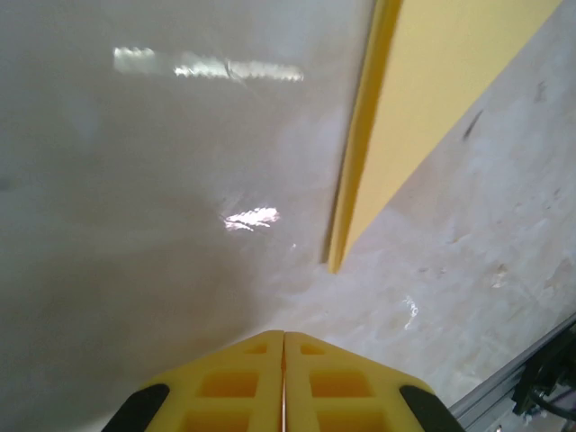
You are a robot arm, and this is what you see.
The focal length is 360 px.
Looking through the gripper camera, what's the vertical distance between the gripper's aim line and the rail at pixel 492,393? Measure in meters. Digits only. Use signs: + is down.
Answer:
0.18
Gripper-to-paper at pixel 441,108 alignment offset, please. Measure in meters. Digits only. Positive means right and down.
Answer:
[0.05, -0.05]
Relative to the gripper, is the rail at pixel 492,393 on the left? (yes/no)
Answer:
no
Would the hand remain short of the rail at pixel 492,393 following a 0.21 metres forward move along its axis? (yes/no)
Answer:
no
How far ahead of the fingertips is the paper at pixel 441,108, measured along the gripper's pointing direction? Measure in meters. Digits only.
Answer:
0.05
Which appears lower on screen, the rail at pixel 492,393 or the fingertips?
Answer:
the rail at pixel 492,393
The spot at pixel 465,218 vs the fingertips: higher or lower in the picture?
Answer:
higher
